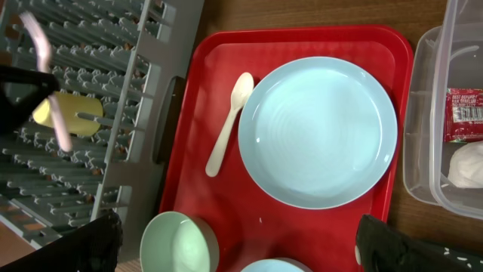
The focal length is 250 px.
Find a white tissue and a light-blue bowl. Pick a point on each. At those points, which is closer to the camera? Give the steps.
White tissue: at (465, 177), depth: about 22.0 cm
Light-blue bowl: at (318, 129), depth: about 30.1 cm
Compare the depths: 22.0 < 30.1
Closer: white tissue
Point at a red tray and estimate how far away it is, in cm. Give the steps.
Pixel: (264, 230)
Edges: (177, 128), (396, 164)
Apparent span = sqrt((396 - 177)^2 + (164 - 128)^2) = 222 px
Physical span: about 29.8 cm
Distance = focal length * physical span / apparent span = 250 * 29.8 / 222 = 33.6 cm
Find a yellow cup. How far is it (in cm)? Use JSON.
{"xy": [74, 104], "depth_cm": 41.3}
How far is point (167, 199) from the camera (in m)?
0.384
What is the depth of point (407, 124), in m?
0.261
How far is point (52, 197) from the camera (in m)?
0.463
